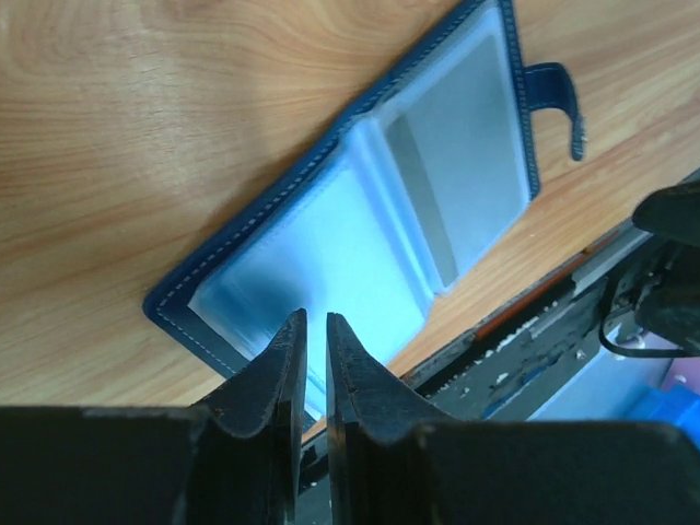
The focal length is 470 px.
Question: Nearer to camera: the surface at (316, 238), or the surface at (532, 406)? Use a full sentence.
Answer: Between the surface at (532, 406) and the surface at (316, 238), the nearer to the camera turns out to be the surface at (316, 238).

Question: Quick one: depth of the surface at (290, 190), in mm? Roughly is fine. Use a full sentence.
Answer: The surface at (290, 190) has a depth from the camera of 137 millimetres.

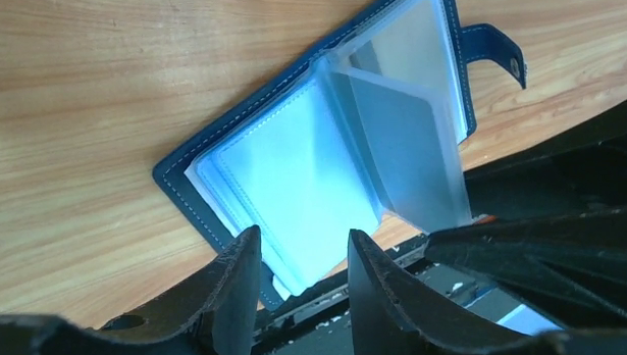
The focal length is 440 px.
Question: Nearer to camera: the surface at (443, 48), or the surface at (267, 10)? Use a full sentence.
Answer: Between the surface at (267, 10) and the surface at (443, 48), the nearer to the camera turns out to be the surface at (267, 10).

Question: Quick one: depth of the surface at (447, 179), in mm? Roughly is fine. Use a full sentence.
Answer: The surface at (447, 179) has a depth from the camera of 166 millimetres.

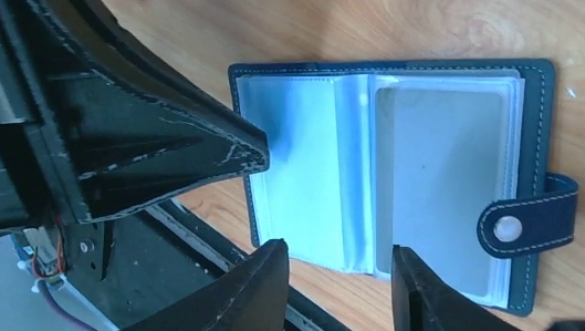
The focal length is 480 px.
Question: Nearer to camera: the surface at (74, 82), or the surface at (383, 231)? Use a full sentence.
Answer: Between the surface at (383, 231) and the surface at (74, 82), the nearer to the camera turns out to be the surface at (74, 82).

Question: Quick one: depth of the surface at (508, 60), in mm? Roughly is fine. Use a full sentence.
Answer: The surface at (508, 60) has a depth from the camera of 168 millimetres.

